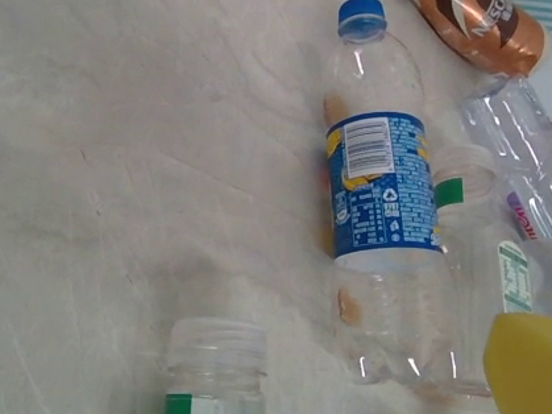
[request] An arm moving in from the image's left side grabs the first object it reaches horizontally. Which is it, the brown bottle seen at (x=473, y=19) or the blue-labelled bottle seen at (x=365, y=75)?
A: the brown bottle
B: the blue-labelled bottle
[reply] B
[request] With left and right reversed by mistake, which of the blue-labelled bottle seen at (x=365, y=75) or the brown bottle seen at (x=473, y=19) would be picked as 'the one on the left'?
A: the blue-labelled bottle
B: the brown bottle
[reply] B
